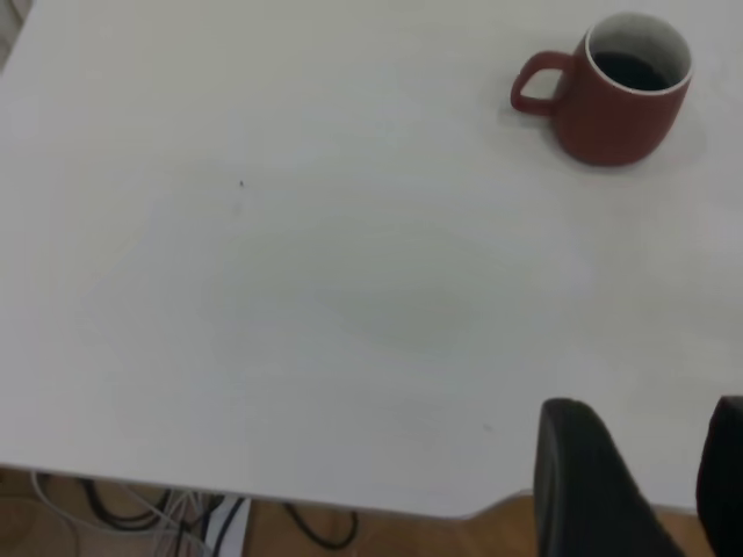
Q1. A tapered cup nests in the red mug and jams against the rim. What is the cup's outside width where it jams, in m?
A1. 0.074

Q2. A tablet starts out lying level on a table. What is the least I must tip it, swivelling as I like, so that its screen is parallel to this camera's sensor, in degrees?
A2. 27

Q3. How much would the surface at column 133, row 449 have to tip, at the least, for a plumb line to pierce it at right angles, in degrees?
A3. 0

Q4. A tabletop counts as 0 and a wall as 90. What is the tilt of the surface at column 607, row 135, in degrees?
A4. 90

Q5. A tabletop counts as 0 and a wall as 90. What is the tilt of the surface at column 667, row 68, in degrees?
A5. 69

